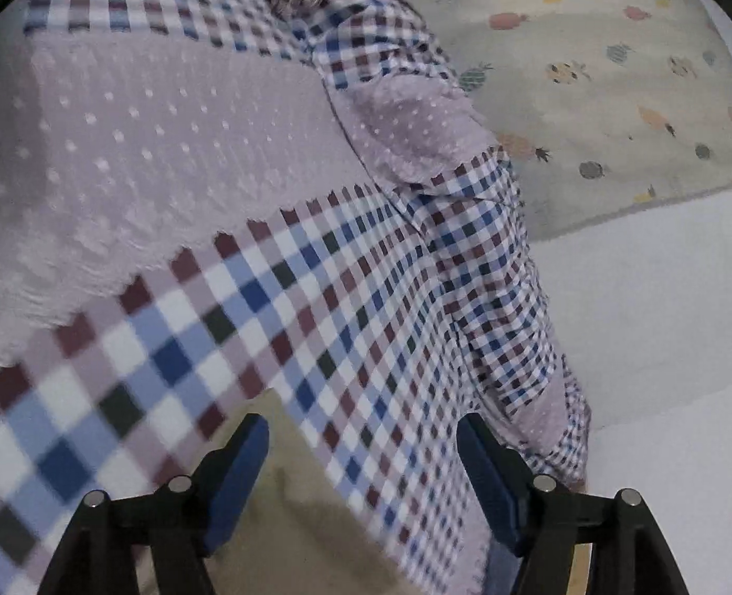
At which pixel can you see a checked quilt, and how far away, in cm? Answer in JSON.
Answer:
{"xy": [315, 338], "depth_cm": 31.1}

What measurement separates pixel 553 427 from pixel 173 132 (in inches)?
43.30

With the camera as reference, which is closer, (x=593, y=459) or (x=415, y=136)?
(x=415, y=136)

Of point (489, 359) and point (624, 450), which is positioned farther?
point (624, 450)

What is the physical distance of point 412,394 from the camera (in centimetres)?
46.8

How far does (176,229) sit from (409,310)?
40.5cm

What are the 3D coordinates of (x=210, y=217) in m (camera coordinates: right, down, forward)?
(-0.123, -0.067, 0.233)

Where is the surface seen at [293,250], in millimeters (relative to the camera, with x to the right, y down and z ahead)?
(-72, -48, 318)

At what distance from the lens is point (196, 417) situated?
0.17 meters

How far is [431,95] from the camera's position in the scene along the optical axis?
55.0cm

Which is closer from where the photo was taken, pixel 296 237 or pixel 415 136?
pixel 296 237

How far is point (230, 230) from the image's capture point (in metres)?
0.25

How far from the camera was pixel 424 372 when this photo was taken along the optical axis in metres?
0.53

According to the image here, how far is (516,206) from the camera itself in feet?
2.50

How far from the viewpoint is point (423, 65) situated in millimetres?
572

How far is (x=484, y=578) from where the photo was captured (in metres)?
0.64

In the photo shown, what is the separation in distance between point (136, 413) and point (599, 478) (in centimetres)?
168.5

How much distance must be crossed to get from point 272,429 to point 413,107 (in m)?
0.58

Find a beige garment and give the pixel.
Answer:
(315, 559)
